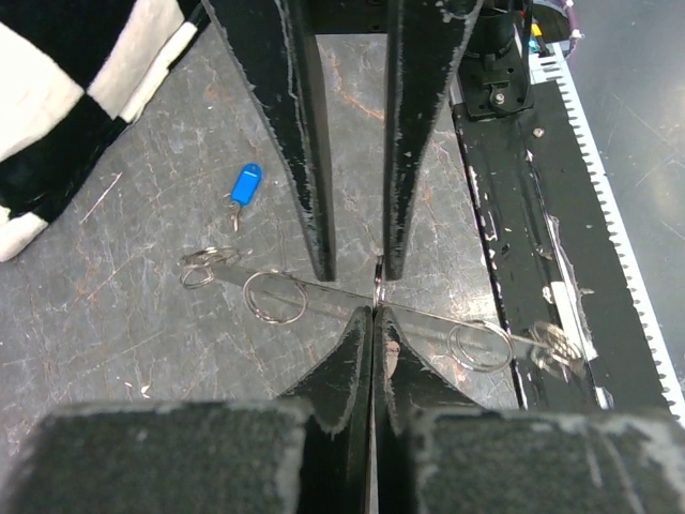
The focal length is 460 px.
Range to point (178, 206), in mm?
Answer: Roughly 503 mm
How far from the camera would you say point (110, 201) is, in mm?
Answer: Roughly 520 mm
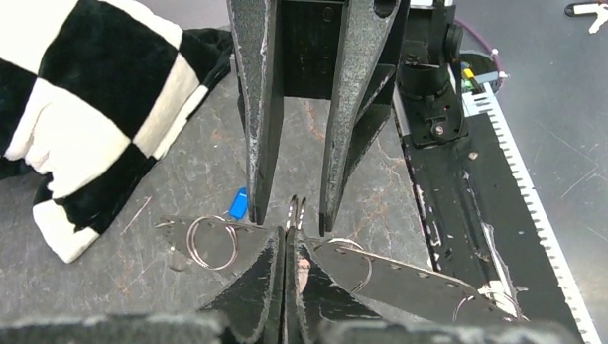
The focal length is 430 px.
Range to point (258, 91), in mm?
Answer: Roughly 154 mm
How far from the camera would you say point (580, 170) is, in mm?
Answer: Roughly 497 mm
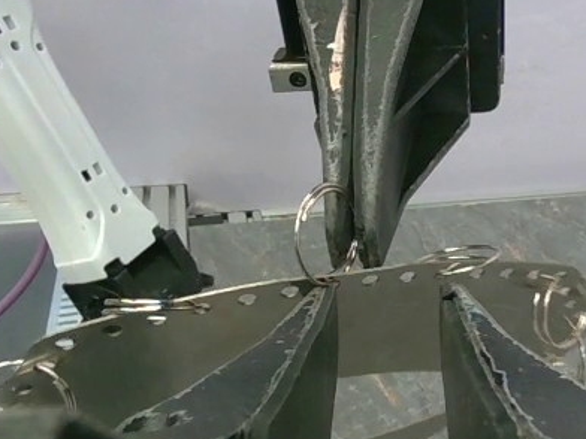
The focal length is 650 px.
Range to point (570, 388), in mm?
Answer: Roughly 82 mm
How far from the camera would you say point (329, 130) is, in mm?
Answer: Roughly 157 mm
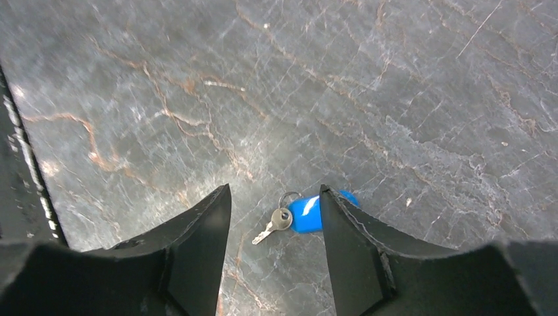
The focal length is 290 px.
Range to point (215, 207), in mm?
Answer: Roughly 113 mm
How far from the camera would you say point (441, 136) is, in mm?
Answer: Roughly 193 mm
